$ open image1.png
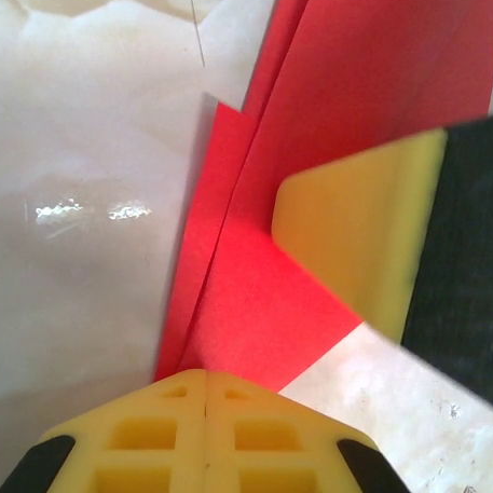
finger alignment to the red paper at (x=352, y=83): 38 mm right, 59 mm up
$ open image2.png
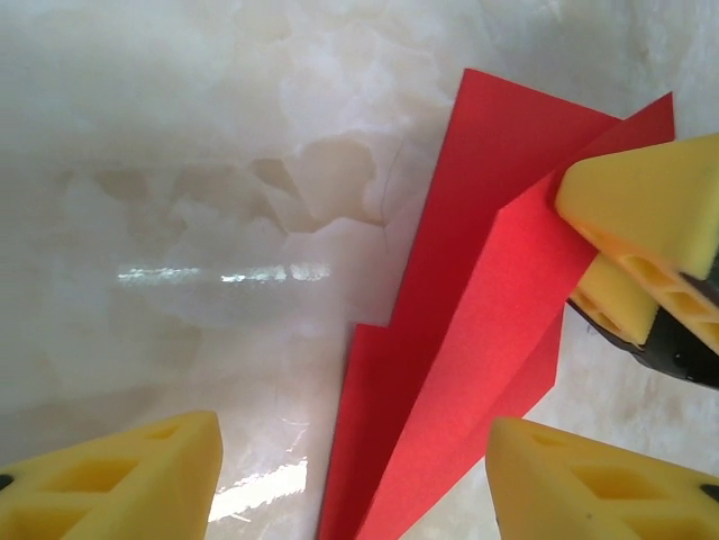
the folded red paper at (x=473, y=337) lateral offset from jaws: 33 mm right
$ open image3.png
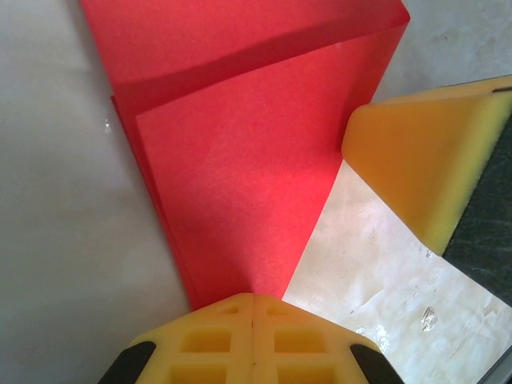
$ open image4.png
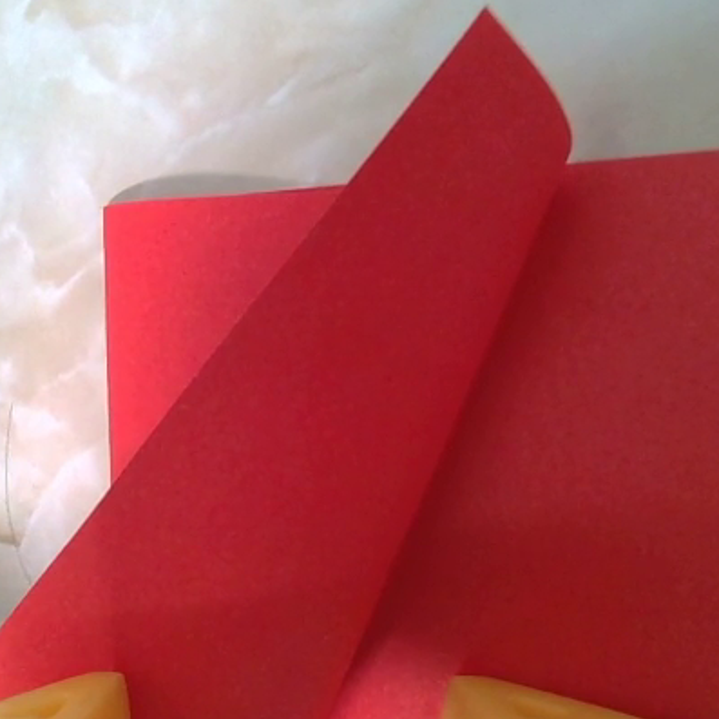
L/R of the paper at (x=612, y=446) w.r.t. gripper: right
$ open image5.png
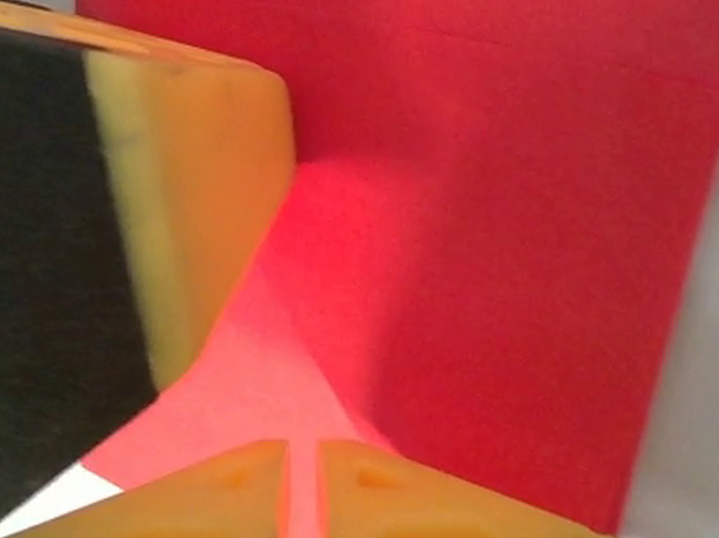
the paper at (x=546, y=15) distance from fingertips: 62 mm
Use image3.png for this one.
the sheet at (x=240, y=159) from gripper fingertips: 45 mm
